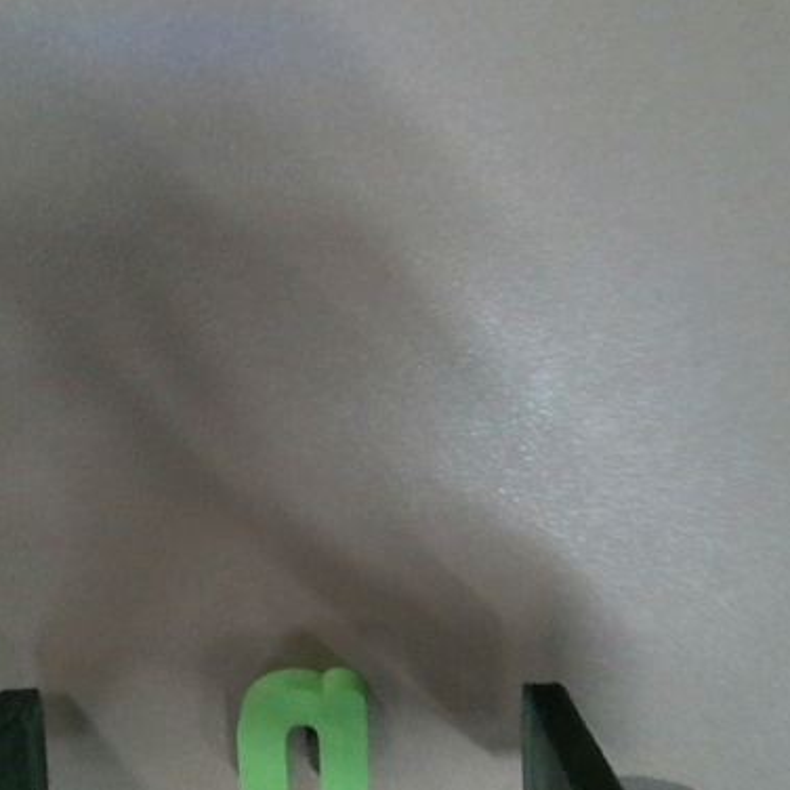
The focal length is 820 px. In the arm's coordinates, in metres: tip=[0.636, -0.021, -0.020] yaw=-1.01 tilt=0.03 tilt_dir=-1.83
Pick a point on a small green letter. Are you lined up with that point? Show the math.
Small green letter: at (299, 696)
Spot straight below the gripper: (284, 700)
Gap right in the picture ≈ 0.003 m
Gap up in the picture ≈ 0.011 m
Picture right, in the arm's axes = (cos(yaw), sin(yaw)) = (cos(-1.01), sin(-1.01)) = (0.532, -0.847)
Picture up, in the arm's axes = (-sin(yaw), cos(yaw)) = (0.847, 0.532)
Move = gap right * picture right + gap up * picture up = 0.003 * (0.532, -0.847) + 0.011 * (0.847, 0.532) = (0.011, 0.003) m
New position = tip + move = (0.636, -0.021) + (0.011, 0.003) = (0.647, -0.018) m
Distance to move = sqrt(0.011^2 + 0.003^2) = 0.011 m
Lined up (within 0.02 m)? 0.011 < 0.02, so yes
